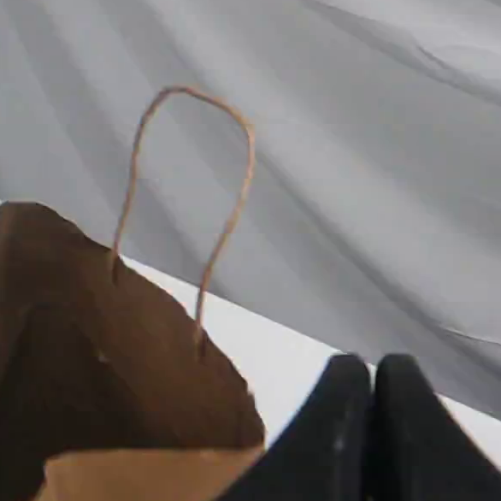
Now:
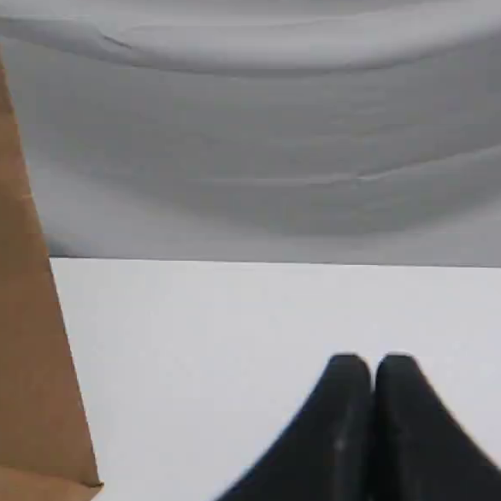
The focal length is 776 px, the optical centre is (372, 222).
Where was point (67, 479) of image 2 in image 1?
out of view
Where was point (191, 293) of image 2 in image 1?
hidden
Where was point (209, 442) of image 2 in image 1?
out of view
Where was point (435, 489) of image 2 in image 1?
on the gripper
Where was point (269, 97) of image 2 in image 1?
out of view
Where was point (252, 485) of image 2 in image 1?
on the gripper
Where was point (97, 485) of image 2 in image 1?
out of view
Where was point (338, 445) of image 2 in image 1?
on the gripper
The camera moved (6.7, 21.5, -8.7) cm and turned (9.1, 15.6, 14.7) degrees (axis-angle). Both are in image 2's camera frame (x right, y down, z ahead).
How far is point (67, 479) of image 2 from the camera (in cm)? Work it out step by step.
In image 1: out of view, so can't triangulate
Estimated depth ≈ 38.5 cm
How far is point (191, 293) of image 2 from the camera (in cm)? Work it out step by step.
In image 1: hidden, so can't triangulate
Estimated depth ≈ 58.5 cm
